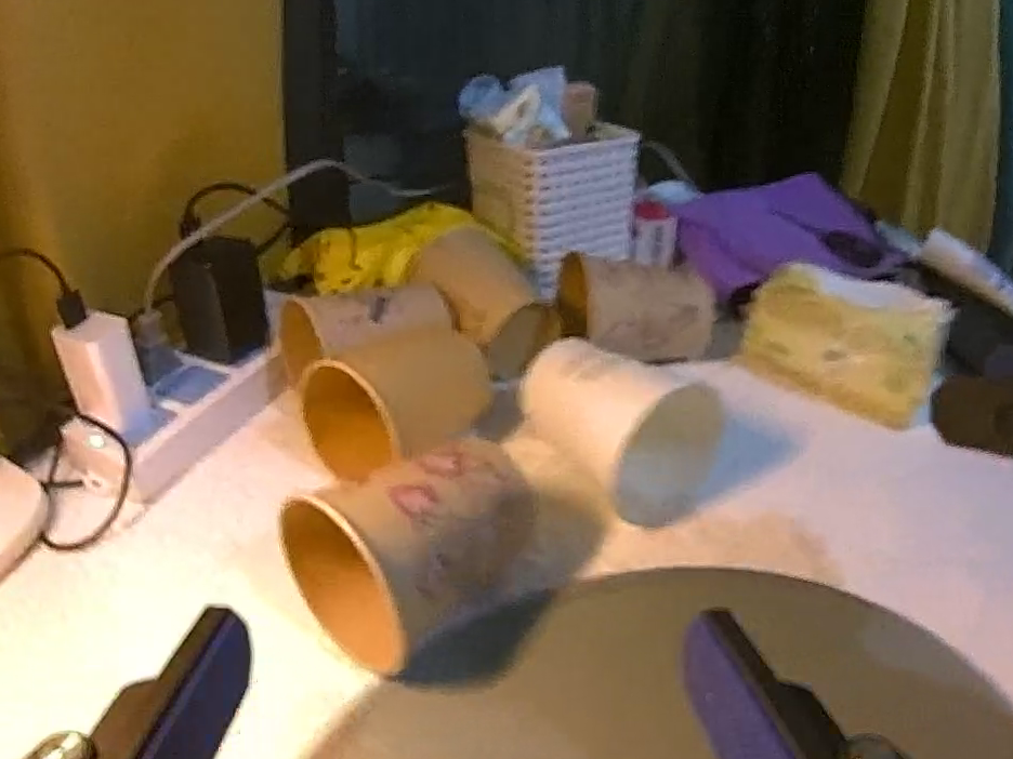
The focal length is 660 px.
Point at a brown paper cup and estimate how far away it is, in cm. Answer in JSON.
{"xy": [408, 550], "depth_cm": 21.6}
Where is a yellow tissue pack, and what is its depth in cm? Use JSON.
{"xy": [858, 345], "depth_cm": 33.4}
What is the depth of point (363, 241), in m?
0.403
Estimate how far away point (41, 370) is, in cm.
32.6
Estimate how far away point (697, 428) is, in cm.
29.0
